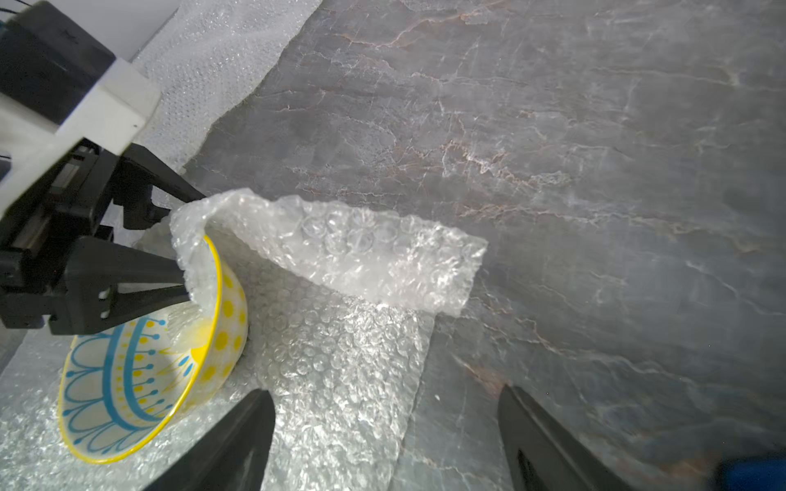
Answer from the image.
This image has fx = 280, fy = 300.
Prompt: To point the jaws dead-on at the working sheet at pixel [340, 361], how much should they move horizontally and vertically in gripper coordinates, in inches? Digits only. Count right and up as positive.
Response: [-1.2, -2.0]

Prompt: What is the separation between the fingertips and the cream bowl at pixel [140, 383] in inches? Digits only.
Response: 7.4

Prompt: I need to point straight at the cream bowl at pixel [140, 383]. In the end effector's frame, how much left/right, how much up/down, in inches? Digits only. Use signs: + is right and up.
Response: [-6.5, -2.8]

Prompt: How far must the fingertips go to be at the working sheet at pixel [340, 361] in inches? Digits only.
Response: 3.3

